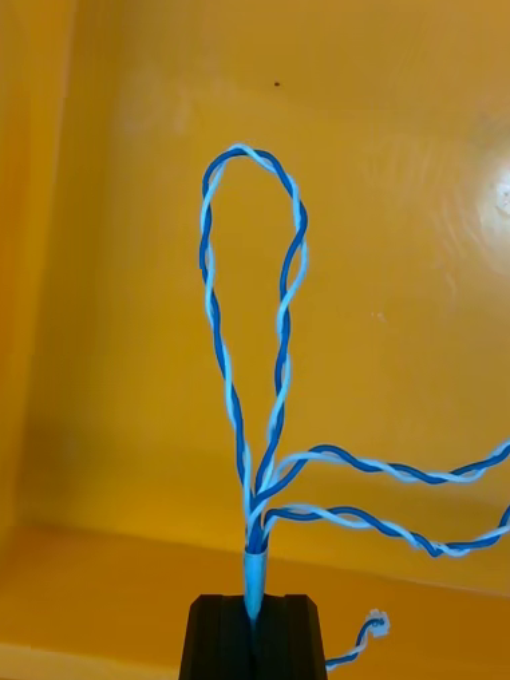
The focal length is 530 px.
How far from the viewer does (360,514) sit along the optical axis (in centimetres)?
24.1

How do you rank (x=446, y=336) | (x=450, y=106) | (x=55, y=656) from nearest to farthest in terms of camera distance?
(x=55, y=656), (x=450, y=106), (x=446, y=336)

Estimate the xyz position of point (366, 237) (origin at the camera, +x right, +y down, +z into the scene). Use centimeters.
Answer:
(4.4, -4.1, 21.2)

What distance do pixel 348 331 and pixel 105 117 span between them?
12.6 cm

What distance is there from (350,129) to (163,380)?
124mm

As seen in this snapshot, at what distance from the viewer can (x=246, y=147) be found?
0.20m

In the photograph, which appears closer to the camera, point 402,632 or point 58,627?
point 58,627

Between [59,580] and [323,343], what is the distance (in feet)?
0.47

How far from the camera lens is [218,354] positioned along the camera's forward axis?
21.9 cm

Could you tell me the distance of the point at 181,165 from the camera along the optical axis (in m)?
0.20

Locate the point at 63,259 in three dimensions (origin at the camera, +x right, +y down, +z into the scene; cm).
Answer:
(-7.6, -3.2, 20.9)

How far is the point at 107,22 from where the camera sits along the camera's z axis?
0.621 ft

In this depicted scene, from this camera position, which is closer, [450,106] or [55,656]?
[55,656]

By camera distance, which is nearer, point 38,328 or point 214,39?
point 214,39

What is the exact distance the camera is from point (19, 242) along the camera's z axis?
0.19 m

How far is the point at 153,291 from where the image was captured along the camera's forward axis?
0.21m

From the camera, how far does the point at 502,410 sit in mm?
233

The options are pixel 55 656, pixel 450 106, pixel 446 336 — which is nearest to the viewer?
pixel 55 656

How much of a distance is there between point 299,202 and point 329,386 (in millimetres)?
77

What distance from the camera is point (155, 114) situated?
0.20 meters

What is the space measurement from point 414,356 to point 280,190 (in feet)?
0.29

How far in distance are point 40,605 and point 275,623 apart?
0.14 m

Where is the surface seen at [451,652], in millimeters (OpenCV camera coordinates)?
(84, 133, 219)
